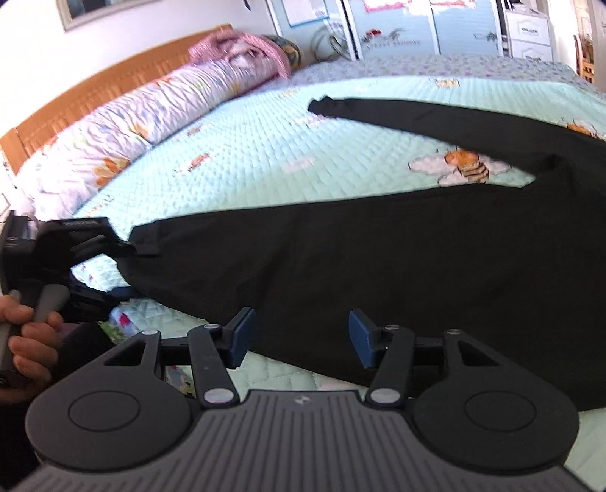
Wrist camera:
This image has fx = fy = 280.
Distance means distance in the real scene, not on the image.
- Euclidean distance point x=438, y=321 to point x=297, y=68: 177 cm.
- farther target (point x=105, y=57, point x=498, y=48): Point x=498, y=48.
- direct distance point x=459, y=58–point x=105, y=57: 188 cm.
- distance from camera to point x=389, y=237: 25 cm.
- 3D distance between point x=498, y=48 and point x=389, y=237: 239 cm.
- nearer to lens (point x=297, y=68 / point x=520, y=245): Point x=520, y=245.
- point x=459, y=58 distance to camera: 95 cm.
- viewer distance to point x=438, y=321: 18 cm.
